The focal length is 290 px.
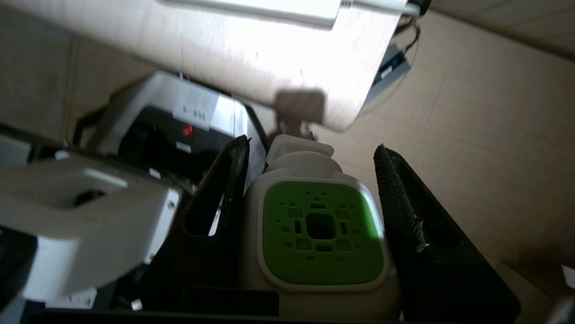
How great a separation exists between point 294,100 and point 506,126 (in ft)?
3.561

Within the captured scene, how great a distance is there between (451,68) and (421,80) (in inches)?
4.31

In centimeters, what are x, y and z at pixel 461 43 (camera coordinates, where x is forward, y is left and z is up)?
(98.4, -59.0, 40.2)

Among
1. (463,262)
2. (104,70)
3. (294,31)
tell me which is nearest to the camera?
(463,262)

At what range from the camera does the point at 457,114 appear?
1.032 meters

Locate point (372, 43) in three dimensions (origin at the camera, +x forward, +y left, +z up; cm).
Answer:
(27.3, -7.8, 11.1)

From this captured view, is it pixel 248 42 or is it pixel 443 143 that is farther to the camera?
pixel 443 143

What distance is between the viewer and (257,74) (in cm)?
28.2

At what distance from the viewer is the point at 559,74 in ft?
3.275

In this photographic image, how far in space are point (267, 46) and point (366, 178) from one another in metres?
0.897

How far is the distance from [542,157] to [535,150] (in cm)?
4.2

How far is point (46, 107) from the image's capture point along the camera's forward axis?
3.293 feet

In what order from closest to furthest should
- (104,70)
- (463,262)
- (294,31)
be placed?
(463,262) < (294,31) < (104,70)

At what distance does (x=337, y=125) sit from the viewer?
28.7 centimetres

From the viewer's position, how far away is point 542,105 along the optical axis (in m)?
1.020

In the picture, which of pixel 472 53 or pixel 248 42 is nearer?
pixel 248 42

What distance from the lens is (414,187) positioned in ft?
0.329

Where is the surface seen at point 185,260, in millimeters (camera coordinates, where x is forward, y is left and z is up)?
(73, 26, -25)

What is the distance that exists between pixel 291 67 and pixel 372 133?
0.832 metres

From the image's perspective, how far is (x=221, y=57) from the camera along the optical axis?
27.8cm

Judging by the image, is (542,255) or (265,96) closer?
(265,96)

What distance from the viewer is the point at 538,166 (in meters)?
1.064

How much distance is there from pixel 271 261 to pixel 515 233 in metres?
1.388
